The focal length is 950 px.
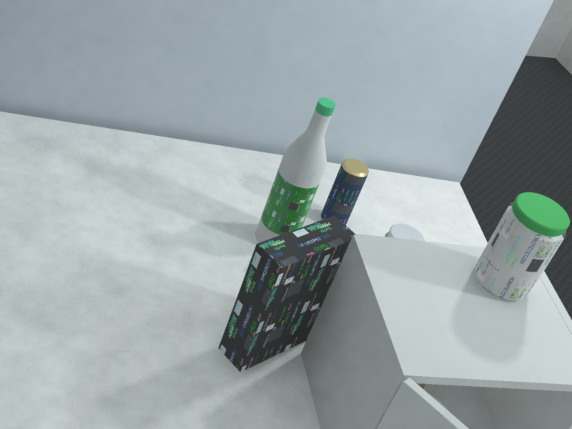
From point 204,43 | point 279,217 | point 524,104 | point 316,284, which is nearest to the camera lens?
point 316,284

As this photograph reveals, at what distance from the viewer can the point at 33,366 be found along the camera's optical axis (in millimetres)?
1346

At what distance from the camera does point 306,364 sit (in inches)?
58.94

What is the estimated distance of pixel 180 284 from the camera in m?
1.56

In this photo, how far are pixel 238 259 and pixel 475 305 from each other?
48.2 centimetres

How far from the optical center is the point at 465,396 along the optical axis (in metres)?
1.54

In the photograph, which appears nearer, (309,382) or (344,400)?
(344,400)

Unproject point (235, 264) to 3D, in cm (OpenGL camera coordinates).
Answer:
(-8.7, -8.7, -164.5)

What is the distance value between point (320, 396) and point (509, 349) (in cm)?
30.4

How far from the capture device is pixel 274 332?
144.4cm

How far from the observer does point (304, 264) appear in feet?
4.48

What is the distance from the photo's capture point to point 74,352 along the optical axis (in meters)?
1.39

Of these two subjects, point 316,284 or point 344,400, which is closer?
point 344,400

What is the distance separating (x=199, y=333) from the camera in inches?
58.77

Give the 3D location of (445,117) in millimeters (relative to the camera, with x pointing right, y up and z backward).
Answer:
(333, 202, -1974)

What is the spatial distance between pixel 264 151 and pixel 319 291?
1.851 feet

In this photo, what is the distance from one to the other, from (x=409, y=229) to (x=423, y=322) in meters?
0.41
